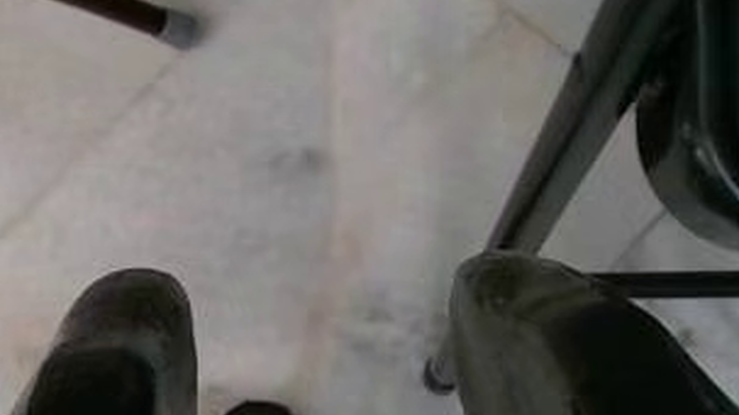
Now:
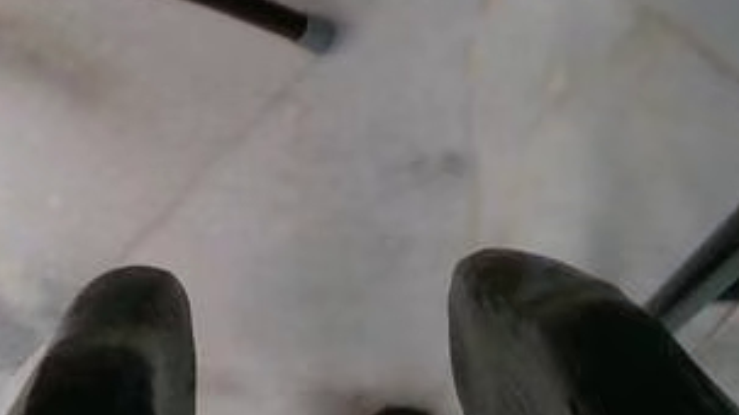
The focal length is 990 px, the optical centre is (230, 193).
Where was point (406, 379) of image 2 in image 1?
[261, 373]
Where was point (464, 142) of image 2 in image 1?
[325, 138]
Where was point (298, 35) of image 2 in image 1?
[158, 31]
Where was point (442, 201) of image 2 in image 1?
[301, 196]
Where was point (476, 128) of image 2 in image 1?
[337, 124]
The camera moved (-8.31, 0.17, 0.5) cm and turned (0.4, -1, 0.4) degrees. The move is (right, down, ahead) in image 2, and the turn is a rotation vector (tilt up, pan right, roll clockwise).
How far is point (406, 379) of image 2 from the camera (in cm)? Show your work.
In image 1: (261, 373)
Lens distortion: small
With the camera's turn undone = (261, 373) rotated by (-0.4, 1, -0.4) degrees = (280, 380)
Parallax in x = 280 − 406 = -126 px
Pixels from centre = 280 − 230 = 50 px
Depth = (focal length × move right − pixels from centre × move ahead) ÷ parallax = (990 × (-8.31) − 50 × 0.5) ÷ (-126) = (-8226.9 − 25) ÷ (-126) = -8251.9 ÷ (-126) = 65.5 cm
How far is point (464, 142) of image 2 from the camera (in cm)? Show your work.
In image 1: (325, 138)
Lens distortion: small
With the camera's turn undone = (325, 138) rotated by (-0.4, 1, -0.4) degrees = (342, 144)
Parallax in x = 342 − 464 = -122 px
Pixels from centre = 342 − 230 = 112 px
Depth = (focal length × move right − pixels from centre × move ahead) ÷ parallax = (990 × (-8.31) − 112 × 0.5) ÷ (-122) = (-8226.9 − 56) ÷ (-122) = -8282.9 ÷ (-122) = 67.9 cm
